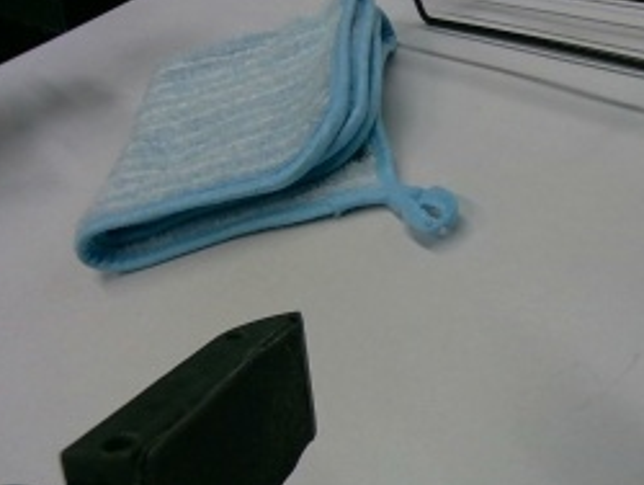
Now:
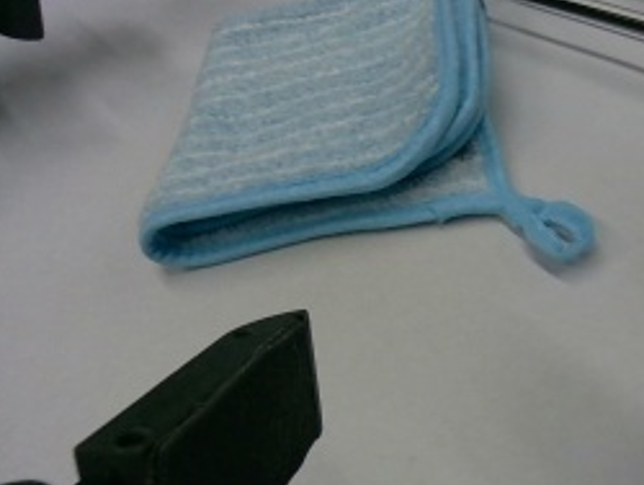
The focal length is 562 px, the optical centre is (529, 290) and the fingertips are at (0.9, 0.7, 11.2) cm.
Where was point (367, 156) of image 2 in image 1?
[269, 161]
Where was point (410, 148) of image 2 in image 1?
[304, 151]
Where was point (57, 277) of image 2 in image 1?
[7, 291]
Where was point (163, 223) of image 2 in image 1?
[94, 231]
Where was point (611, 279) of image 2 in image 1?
[475, 248]
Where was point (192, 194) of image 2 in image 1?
[122, 206]
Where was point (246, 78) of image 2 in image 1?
[178, 109]
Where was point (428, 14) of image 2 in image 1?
[330, 40]
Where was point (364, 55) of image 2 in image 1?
[279, 81]
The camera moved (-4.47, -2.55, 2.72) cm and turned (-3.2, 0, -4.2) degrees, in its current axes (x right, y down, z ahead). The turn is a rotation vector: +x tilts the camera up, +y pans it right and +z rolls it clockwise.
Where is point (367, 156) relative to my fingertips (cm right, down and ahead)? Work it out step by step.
Match in image 1: (269, 161)
Lens distortion: small
Corrected for the turn = (269, 161) rotated by (3.2, 0, 4.2) degrees = (276, 108)
Disparity in x = 276 - 367 = -91 px
Pixels from centre = 276 - 529 = -253 px
Depth = (focal length * move right - pixels from centre * move ahead) / disparity = (562 * (-4.47) - (-253) * 2.72) / (-91) = (-2512.14 - (-688.16)) / (-91) = -1823.98 / (-91) = 20.0 cm
Right of the camera = (x - centre x) * depth / focal length = (367 - 529) * 20.0 / 562 = -5.8 cm
Down from the camera = (y - centre y) * depth / focal length = (156 - 290) * 20.0 / 562 = -4.8 cm
From the fingertips = (right, down, depth) - fingertips = (-5.8, -4.8, 20.0) - (0.9, 0.7, 11.2) = (-6.7, -5.5, 8.8) cm
Between the fingers? no
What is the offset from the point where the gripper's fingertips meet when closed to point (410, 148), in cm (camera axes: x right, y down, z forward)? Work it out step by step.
Match in image 1: (304, 151)
Lens distortion: small
Corrected for the turn = (304, 151) rotated by (3.2, 0, 4.2) degrees = (312, 101)
Disparity in x = 312 - 410 = -98 px
Pixels from centre = 312 - 529 = -217 px
Depth = (focal length * move right - pixels from centre * move ahead) / disparity = (562 * (-4.47) - (-217) * 2.72) / (-98) = (-2512.14 - (-590.24)) / (-98) = -1921.9 / (-98) = 19.6 cm
Right of the camera = (x - centre x) * depth / focal length = (410 - 529) * 19.6 / 562 = -4.2 cm
Down from the camera = (y - centre y) * depth / focal length = (148 - 290) * 19.6 / 562 = -5.0 cm
From the fingertips = (right, down, depth) - fingertips = (-4.2, -5.0, 19.6) - (0.9, 0.7, 11.2) = (-5.1, -5.7, 8.4) cm
Between the fingers? no
